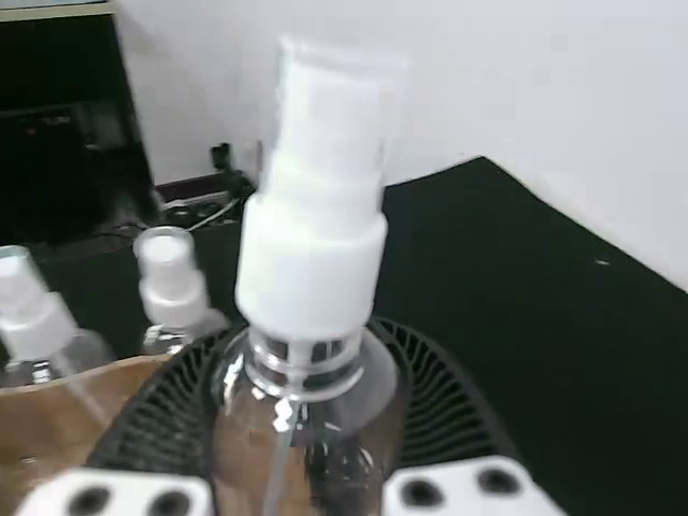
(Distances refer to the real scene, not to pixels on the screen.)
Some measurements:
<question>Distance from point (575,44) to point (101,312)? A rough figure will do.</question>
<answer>Straight line: 45 cm.</answer>
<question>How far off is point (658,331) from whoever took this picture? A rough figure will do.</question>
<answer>Close to 35 cm.</answer>
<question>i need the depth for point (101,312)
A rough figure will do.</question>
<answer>34 cm or so.</answer>
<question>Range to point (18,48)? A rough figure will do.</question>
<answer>That's 131 cm.</answer>
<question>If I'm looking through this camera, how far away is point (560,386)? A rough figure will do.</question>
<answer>It's 31 cm away.</answer>
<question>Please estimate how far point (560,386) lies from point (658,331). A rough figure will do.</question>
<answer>Looks like 10 cm.</answer>
